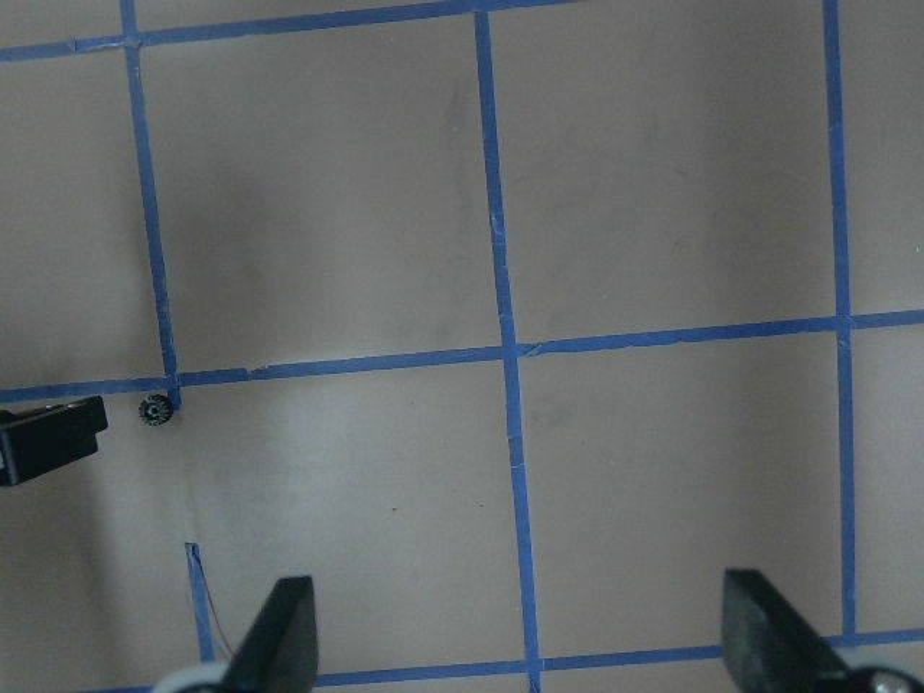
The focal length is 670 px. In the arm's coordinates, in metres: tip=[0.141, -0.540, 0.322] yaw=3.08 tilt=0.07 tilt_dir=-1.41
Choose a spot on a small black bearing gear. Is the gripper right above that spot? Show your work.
Small black bearing gear: pixel (155, 410)
Spot straight below the gripper: (491, 408)
Gap right in the picture ≈ -0.243 m
Gap up in the picture ≈ 0.004 m
Picture right, in the arm's axes = (cos(yaw), sin(yaw)) = (cos(3.08), sin(3.08)) = (-0.998, 0.062)
Picture up, in the arm's axes = (-sin(yaw), cos(yaw)) = (-0.062, -0.998)
Move = gap right × picture right + gap up × picture up = -0.243 × (-0.998, 0.062) + 0.004 × (-0.062, -0.998) = (0.242, -0.019) m
New position = tip + move = (0.141, -0.540) + (0.242, -0.019) = (0.383, -0.559) m
Distance to move = √(0.242² + (-0.019)²) = 0.243 m
Lined up (within 0.02 m)? 0.243 ≥ 0.02, so no
